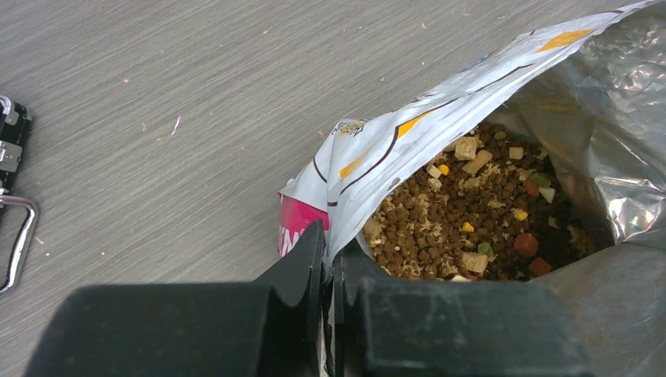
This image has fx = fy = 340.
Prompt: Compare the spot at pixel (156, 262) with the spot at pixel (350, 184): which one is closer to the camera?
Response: the spot at pixel (350, 184)

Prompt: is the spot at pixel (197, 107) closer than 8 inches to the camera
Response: nope

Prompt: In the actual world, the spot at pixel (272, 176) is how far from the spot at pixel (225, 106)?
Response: roughly 4.0 inches

